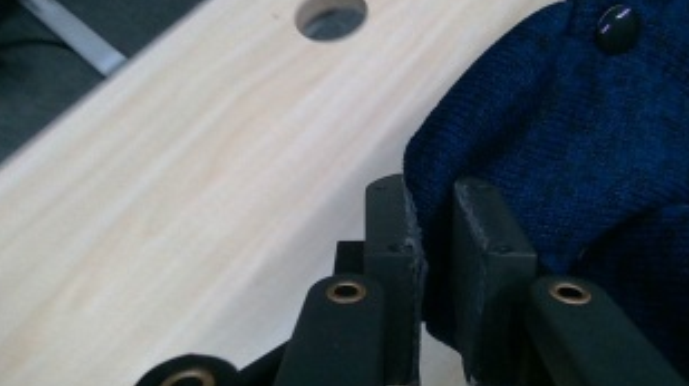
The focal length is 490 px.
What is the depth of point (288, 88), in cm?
30.5
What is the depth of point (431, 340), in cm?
22.6
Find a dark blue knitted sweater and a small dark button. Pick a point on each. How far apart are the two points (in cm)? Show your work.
Dark blue knitted sweater: at (672, 175), depth ≈ 10.2 cm
Small dark button: at (618, 25), depth ≈ 11.8 cm
Gap across the image ≈ 3.7 cm
Depth gap = 11.8 - 10.2 = 1.6 cm
Total distance = √(gap across the image² + depth gap²) = √(3.7² + 1.6²) = 4.0 cm
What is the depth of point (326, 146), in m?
0.28
